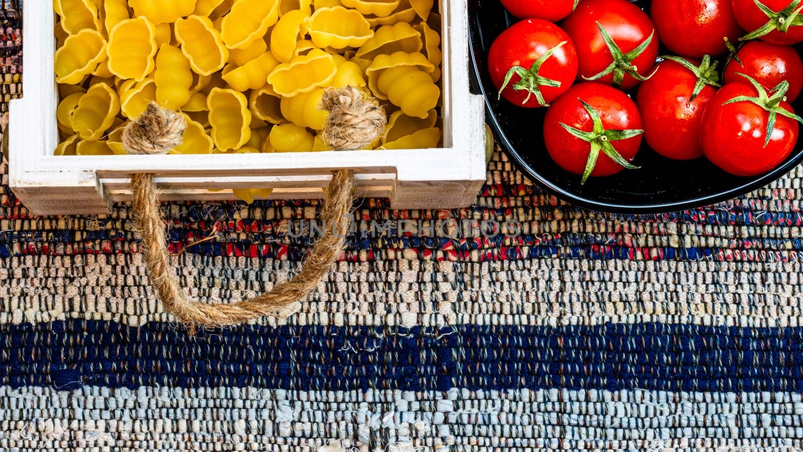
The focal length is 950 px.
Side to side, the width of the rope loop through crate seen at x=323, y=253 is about 109 mm.
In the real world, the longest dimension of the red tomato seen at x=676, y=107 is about 46 mm.
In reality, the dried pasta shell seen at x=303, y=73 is 17 mm wide.
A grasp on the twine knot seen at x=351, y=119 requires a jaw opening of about 29 mm.
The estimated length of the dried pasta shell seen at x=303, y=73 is 31 mm.
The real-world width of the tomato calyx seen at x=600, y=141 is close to 40 mm.
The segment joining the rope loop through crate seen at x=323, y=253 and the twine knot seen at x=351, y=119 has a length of 65 mm.
